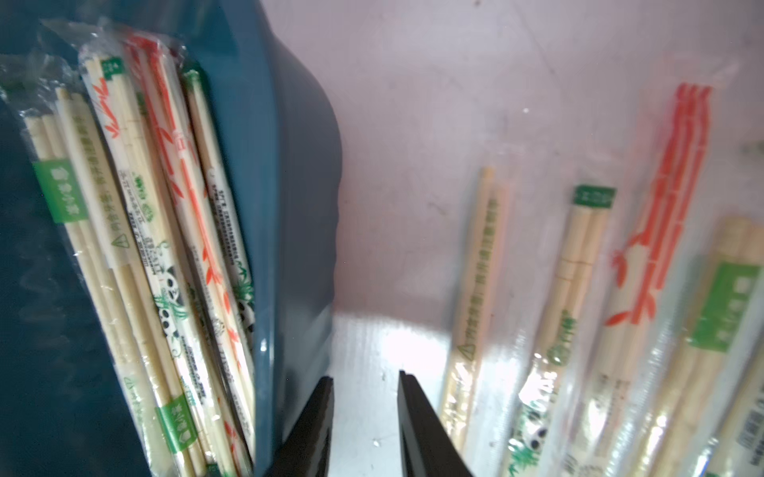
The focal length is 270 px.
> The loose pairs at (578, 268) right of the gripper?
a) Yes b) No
a
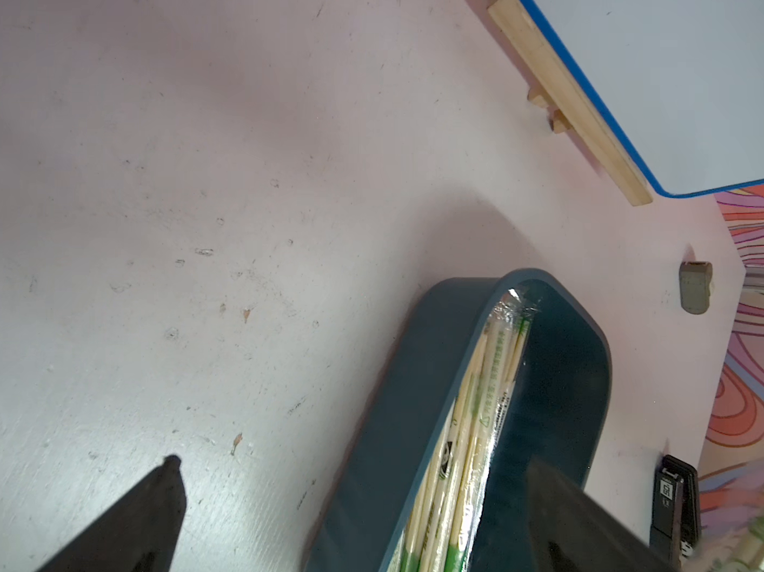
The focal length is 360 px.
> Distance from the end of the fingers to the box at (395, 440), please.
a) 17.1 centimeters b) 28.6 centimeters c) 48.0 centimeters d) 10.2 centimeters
d
